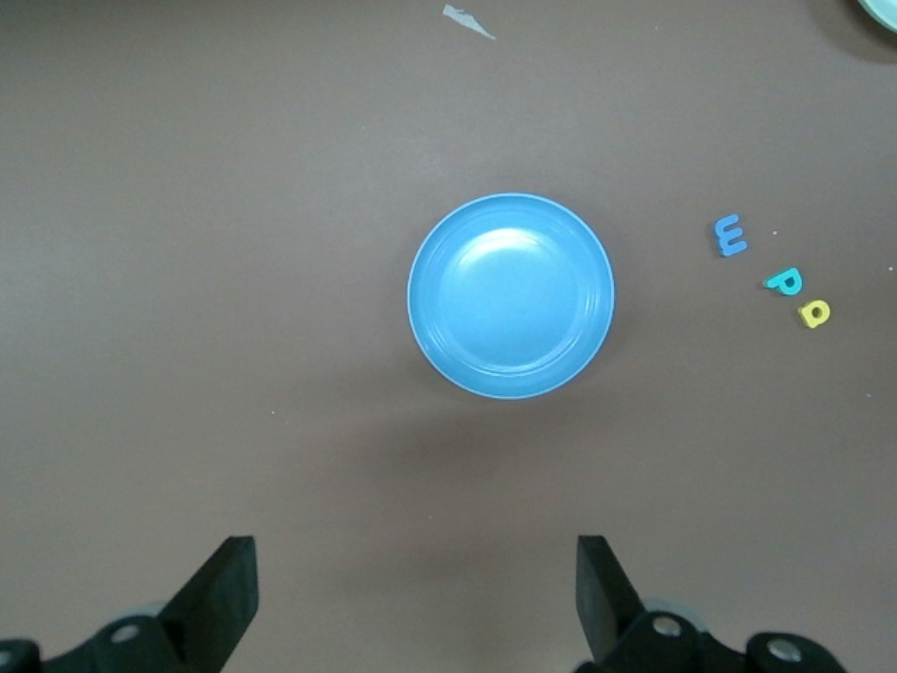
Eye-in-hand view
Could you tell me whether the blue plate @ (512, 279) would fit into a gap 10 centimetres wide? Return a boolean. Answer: False
